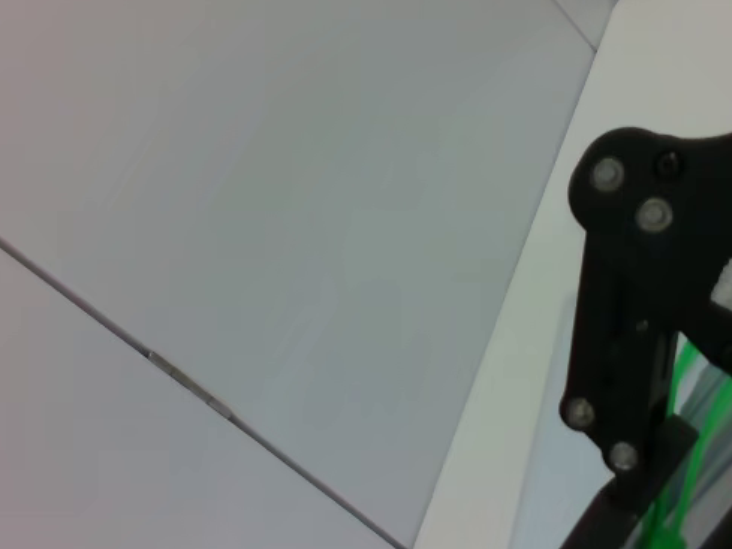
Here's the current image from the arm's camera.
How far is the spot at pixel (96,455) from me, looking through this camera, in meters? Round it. Roughly 0.36 meters
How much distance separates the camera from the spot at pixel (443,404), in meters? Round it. Roughly 0.49 meters
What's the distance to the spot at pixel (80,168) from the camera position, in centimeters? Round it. Roughly 39 centimeters
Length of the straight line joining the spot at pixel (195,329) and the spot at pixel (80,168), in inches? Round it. Roughly 3 inches
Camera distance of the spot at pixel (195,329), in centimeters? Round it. Roughly 40 centimeters
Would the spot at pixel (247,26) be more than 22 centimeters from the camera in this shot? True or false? True
